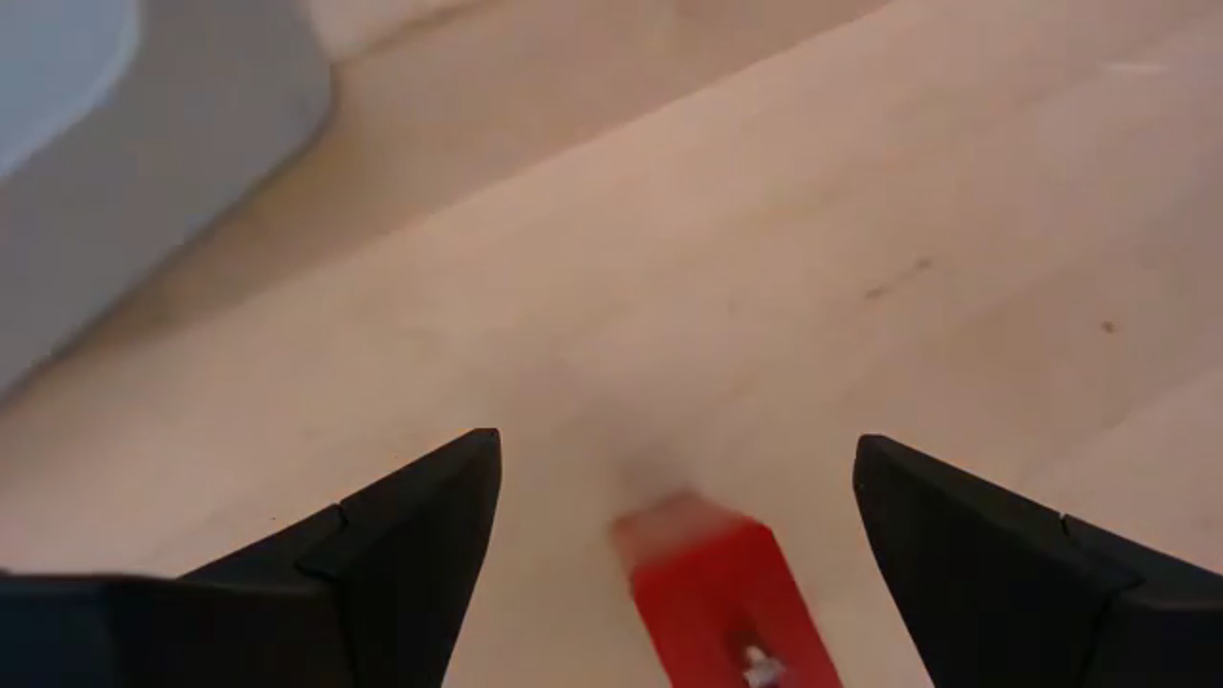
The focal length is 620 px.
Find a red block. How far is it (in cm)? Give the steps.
Position in the image: (730, 597)
Endpoints: (651, 637), (792, 573)
Apparent span = √((792 - 651)² + (637 - 573)²) = 155 px
True span ≈ 2.8 cm
Distance from the camera = focal length × true span / apparent span = 620 × 2.8 / 155 = 11.2 cm
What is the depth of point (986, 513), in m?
0.074
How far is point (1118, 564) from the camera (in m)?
0.062
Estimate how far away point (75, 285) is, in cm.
13.6
